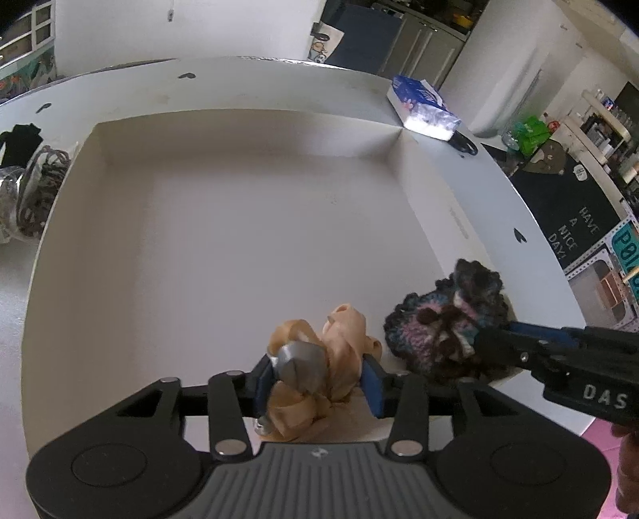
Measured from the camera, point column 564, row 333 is 5.5 in away.
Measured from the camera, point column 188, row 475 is 1.9 in away.
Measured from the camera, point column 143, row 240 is 7.7 in away.
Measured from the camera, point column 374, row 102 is 16.5 in away.
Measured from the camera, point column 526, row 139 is 52.1 in away.
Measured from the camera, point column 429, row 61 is 63.0 in away.
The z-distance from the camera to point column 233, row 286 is 7.9 in.
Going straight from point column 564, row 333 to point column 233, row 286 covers 8.8 in.
